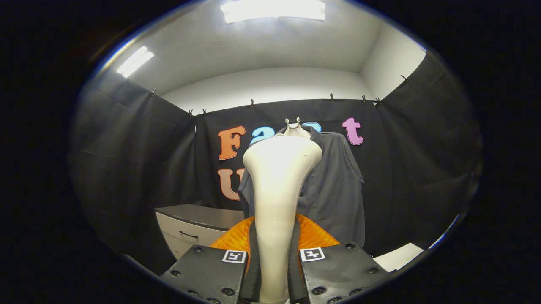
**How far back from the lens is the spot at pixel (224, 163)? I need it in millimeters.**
1242 millimeters

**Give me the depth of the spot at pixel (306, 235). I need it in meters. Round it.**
0.09 meters

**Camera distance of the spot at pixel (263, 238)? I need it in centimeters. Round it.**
9 centimeters

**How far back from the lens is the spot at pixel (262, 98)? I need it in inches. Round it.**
68 inches

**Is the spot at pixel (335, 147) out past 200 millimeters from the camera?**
Yes

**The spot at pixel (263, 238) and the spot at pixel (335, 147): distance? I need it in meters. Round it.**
0.48 meters

